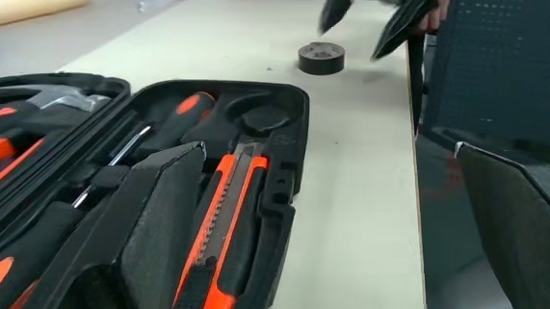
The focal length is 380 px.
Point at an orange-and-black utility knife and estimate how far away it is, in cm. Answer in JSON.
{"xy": [226, 235], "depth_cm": 17.9}
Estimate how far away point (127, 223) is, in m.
0.063
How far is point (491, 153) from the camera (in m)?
0.088
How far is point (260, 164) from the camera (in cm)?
22.6
